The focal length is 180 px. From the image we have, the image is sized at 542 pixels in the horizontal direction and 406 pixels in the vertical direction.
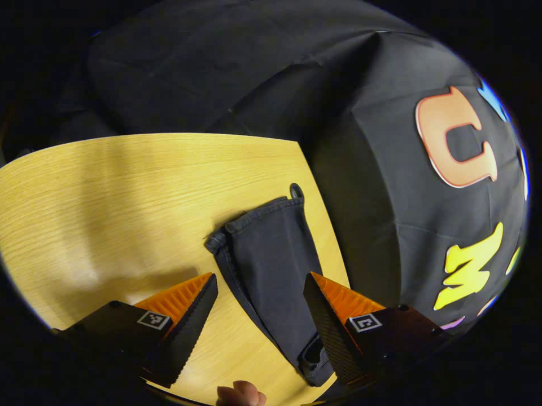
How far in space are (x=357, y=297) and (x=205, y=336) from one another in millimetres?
156

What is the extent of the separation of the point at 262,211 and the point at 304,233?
0.123 meters

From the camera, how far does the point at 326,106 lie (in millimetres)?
407

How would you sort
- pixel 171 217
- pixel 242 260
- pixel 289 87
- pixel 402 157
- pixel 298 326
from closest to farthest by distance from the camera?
pixel 171 217, pixel 242 260, pixel 298 326, pixel 402 157, pixel 289 87

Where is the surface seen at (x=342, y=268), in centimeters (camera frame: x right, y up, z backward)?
(22.0, -22.7, -49.0)

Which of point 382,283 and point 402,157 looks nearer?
point 402,157

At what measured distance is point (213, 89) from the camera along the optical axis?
16.98 inches

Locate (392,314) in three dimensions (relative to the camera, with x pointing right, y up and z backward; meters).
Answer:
(0.065, -0.066, -0.061)

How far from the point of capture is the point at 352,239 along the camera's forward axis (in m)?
0.501

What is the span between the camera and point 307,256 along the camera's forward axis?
31.7 centimetres

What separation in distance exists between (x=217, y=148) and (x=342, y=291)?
0.768 feet

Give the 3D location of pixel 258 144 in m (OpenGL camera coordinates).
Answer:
(-0.023, 0.121, -0.314)

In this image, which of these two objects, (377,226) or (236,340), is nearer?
(236,340)

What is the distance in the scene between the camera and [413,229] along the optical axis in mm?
382

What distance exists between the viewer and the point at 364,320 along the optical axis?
0.204ft

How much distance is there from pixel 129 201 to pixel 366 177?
482 mm

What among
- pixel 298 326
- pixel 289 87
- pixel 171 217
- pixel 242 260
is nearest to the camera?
pixel 171 217

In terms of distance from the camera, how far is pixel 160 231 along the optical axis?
0.140 m

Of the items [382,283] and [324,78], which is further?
[382,283]

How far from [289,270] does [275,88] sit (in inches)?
21.50

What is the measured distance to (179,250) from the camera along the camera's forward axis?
150 millimetres

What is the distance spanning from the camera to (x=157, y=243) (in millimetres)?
134

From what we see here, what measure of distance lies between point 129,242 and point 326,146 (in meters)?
0.482
